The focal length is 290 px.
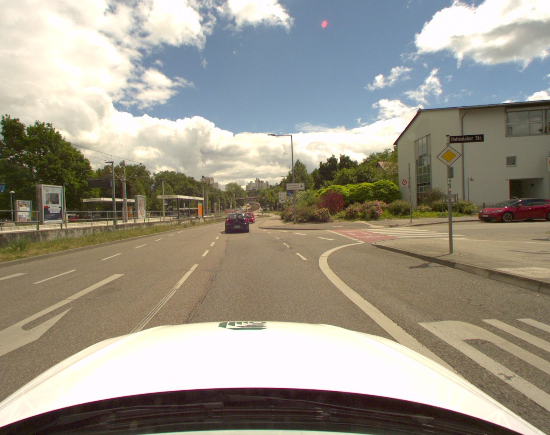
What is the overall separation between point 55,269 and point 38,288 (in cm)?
227

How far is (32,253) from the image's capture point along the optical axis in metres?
9.33

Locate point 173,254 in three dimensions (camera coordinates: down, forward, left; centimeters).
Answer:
(134, 1022, 371)

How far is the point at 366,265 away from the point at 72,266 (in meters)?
8.26

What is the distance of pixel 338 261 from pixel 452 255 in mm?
2861

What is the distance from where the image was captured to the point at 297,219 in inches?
1124

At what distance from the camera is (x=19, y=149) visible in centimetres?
3262

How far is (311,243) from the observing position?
13300mm

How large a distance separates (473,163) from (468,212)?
29.7 feet

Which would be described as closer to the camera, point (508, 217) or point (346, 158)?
point (508, 217)

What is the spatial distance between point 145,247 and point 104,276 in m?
6.02

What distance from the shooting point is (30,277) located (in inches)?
253

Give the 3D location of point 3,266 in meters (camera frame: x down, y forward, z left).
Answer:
(1.40, 7.51, 7.83)

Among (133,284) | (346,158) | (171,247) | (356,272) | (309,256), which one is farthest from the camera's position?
(346,158)

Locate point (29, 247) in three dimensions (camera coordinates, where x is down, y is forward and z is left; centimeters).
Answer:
(116, 1013, 942)

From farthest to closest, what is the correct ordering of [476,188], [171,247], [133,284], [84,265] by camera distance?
1. [476,188]
2. [171,247]
3. [84,265]
4. [133,284]

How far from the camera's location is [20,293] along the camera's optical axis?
513 centimetres

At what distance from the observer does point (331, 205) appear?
28516 millimetres

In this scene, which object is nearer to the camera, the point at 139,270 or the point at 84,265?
the point at 139,270

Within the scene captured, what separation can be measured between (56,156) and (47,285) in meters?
37.9

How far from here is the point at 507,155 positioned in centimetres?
3339

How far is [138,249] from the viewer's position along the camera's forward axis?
459 inches
